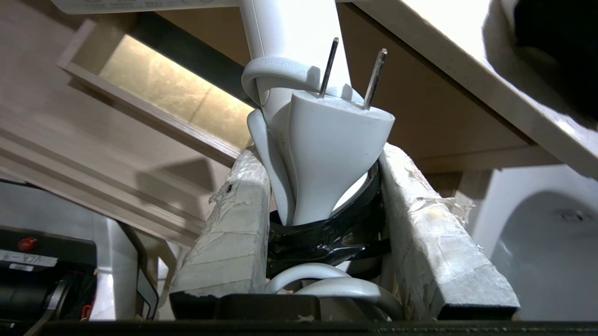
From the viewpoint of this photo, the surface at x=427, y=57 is 12.1 in away.
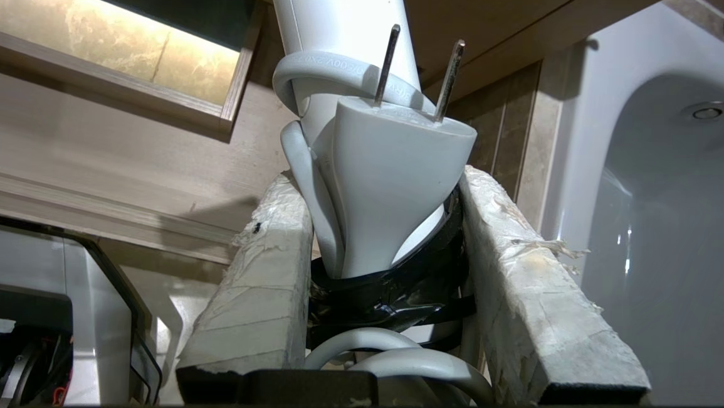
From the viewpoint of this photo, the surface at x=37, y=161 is 22.1 in away.
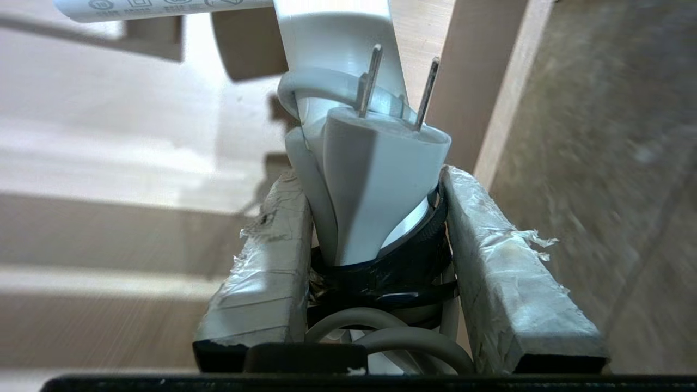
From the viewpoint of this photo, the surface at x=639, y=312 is 9.8 in away.
